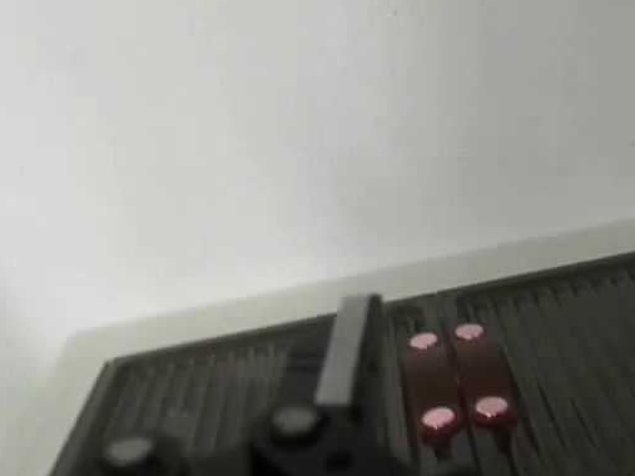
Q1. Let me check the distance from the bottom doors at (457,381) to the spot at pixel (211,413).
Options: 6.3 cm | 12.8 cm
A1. 12.8 cm

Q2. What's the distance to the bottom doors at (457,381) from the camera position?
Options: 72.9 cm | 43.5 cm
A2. 43.5 cm

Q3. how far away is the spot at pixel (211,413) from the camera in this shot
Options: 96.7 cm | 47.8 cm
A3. 47.8 cm

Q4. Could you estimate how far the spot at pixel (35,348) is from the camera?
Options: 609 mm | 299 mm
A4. 609 mm

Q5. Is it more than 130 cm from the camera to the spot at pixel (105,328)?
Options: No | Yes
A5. No

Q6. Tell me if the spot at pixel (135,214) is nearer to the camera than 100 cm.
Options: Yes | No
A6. Yes

